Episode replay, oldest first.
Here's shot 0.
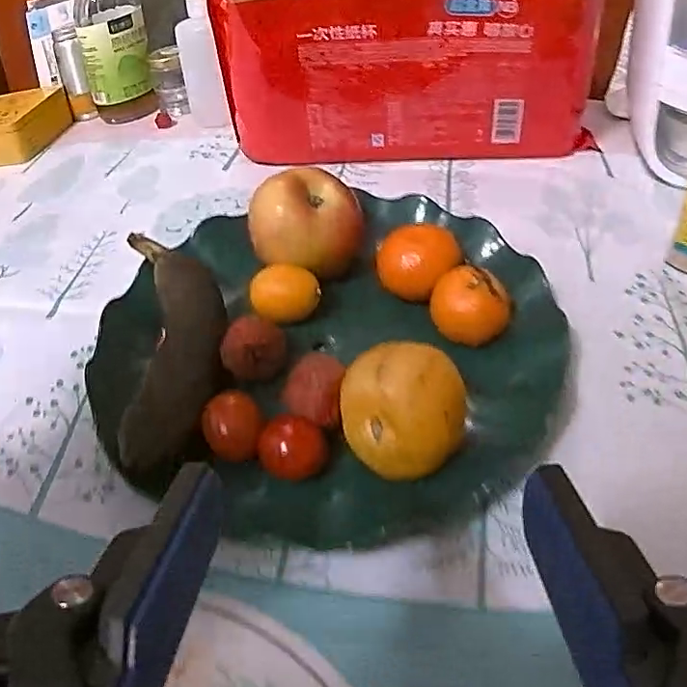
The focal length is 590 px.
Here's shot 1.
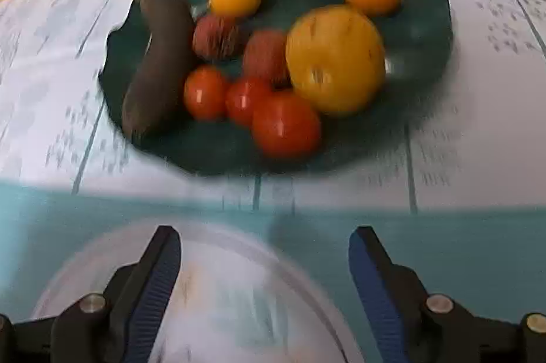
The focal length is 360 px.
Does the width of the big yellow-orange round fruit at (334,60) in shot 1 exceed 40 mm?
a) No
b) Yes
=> b)
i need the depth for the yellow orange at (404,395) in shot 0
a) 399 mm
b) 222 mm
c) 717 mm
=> b)
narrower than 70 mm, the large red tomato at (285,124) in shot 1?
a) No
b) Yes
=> b)
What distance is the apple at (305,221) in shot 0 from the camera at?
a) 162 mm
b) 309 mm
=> b)
